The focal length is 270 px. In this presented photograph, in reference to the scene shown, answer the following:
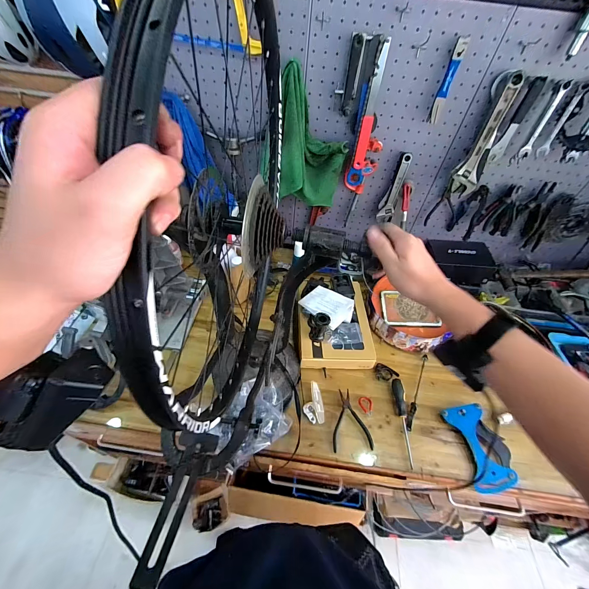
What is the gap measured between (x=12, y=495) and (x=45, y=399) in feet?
5.442

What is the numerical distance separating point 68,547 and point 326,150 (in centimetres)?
178.5

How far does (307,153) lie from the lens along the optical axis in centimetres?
84.4

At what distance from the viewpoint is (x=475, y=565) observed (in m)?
1.215

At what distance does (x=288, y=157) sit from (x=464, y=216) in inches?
25.28

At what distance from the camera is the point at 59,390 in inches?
6.62

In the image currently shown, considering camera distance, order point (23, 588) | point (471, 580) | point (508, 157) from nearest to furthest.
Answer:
point (508, 157) → point (23, 588) → point (471, 580)

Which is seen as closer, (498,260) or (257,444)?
(257,444)

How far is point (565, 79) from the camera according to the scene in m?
0.664

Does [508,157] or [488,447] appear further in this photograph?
[508,157]

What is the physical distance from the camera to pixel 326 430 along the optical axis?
714 mm

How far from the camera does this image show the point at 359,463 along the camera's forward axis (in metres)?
0.681

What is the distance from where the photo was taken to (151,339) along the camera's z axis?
0.559 ft

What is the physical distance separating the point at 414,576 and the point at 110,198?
5.707 ft

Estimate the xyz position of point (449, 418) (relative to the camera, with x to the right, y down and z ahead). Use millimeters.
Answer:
(419, 336, 741)

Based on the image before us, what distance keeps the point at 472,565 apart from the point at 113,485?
156.8 cm

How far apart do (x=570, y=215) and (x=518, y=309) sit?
352mm

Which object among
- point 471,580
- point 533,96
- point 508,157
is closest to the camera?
point 533,96

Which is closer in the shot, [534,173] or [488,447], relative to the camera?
[488,447]

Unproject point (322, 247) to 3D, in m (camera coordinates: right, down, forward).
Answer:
(0.040, -0.067, 0.396)

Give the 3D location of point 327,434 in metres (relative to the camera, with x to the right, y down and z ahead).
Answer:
(0.086, 0.360, 0.706)

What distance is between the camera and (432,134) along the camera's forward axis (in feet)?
2.642

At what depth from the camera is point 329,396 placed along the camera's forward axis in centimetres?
78.5
